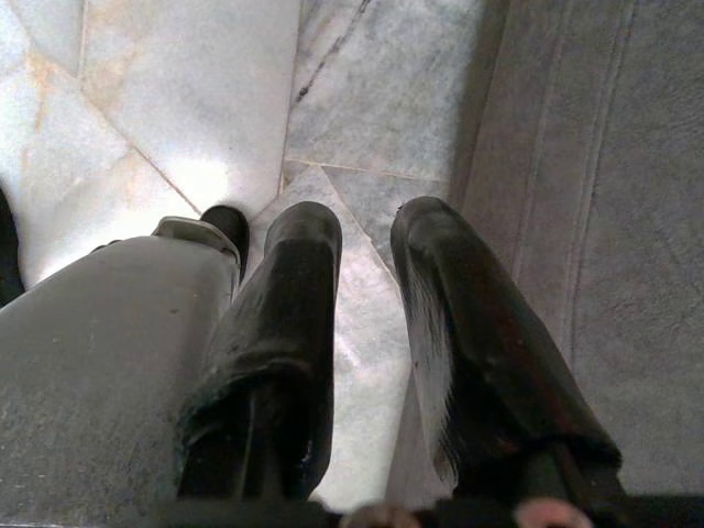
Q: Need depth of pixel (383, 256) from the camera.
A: 66 cm
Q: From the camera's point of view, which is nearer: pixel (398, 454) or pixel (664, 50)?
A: Pixel (664, 50)
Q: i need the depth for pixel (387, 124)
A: 63 cm
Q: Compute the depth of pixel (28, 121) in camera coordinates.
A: 56 cm
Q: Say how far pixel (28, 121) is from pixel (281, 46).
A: 34 cm
